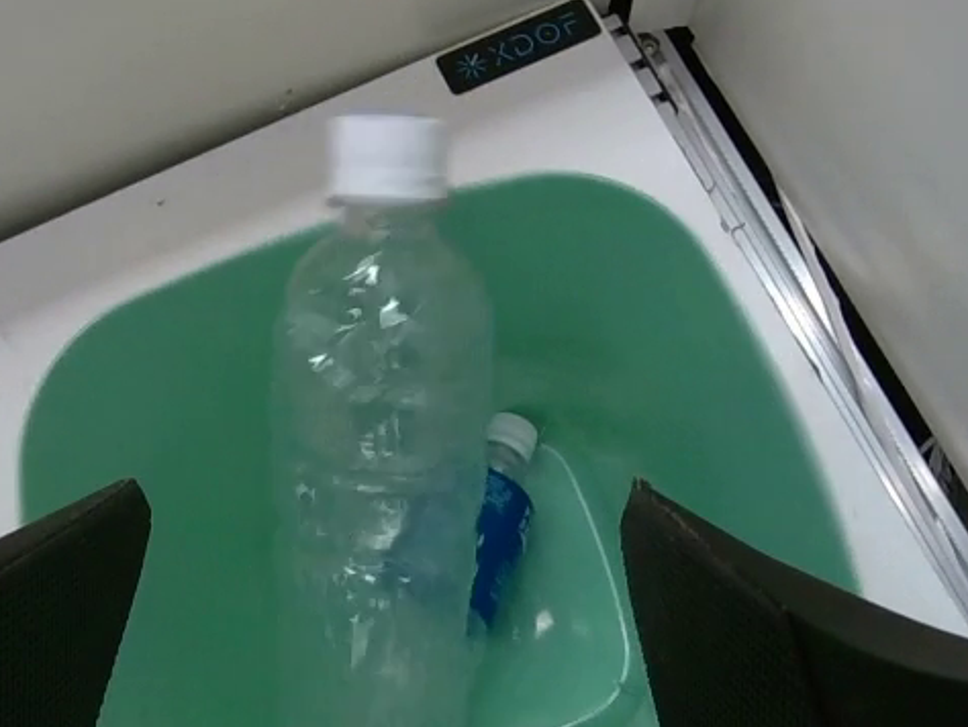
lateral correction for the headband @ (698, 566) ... Not found
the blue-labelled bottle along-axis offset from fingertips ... 4.7 in
